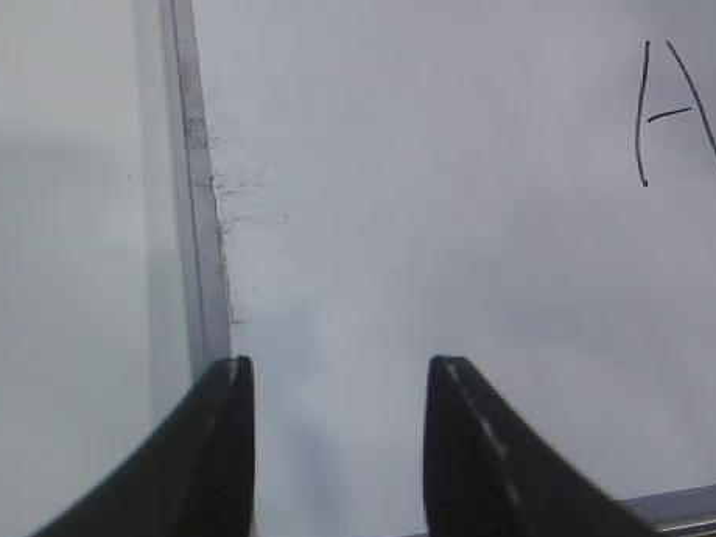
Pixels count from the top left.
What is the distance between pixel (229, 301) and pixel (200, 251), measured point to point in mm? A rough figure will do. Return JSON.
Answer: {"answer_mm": 30}
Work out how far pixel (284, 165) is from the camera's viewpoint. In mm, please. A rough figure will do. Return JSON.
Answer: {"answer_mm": 375}
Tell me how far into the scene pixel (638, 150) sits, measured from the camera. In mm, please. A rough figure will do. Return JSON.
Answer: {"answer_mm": 411}
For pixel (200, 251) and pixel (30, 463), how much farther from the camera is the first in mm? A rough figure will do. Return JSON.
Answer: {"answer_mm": 50}
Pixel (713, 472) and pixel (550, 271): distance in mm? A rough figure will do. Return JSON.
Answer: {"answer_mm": 104}
